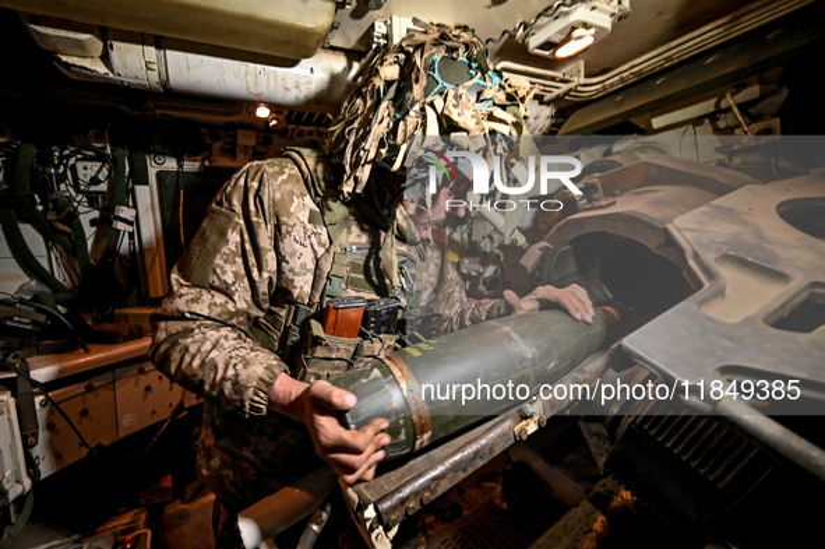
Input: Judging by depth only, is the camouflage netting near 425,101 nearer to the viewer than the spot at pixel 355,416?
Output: No
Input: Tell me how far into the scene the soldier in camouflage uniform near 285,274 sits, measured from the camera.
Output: About 71.5 cm
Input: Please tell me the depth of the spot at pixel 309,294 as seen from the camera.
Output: About 73.5 cm
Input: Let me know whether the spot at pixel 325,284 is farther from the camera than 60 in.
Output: No
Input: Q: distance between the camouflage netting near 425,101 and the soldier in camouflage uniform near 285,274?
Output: About 38.8 cm
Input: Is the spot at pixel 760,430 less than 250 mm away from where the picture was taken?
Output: No
